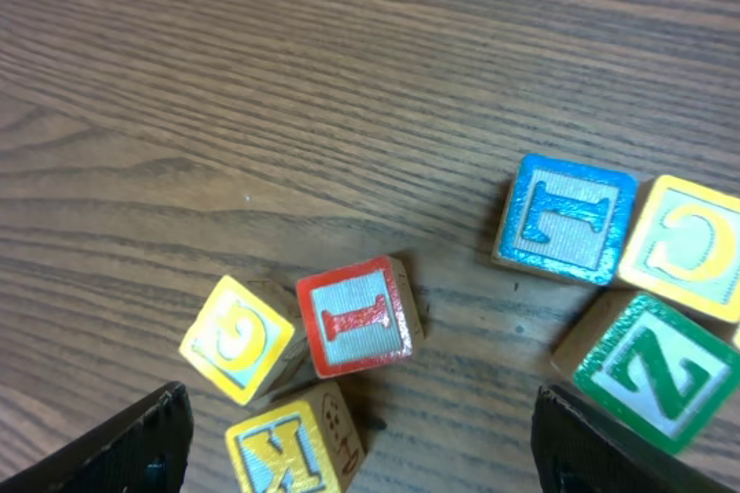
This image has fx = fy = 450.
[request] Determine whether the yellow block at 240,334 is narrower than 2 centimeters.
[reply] no
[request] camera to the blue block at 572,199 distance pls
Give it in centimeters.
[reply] 11.8 centimeters
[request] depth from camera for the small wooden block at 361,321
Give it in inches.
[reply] 5.0 inches
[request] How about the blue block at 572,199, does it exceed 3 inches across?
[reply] no
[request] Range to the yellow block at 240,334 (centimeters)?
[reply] 13.7 centimeters
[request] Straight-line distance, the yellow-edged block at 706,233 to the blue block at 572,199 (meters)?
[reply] 0.032 meters
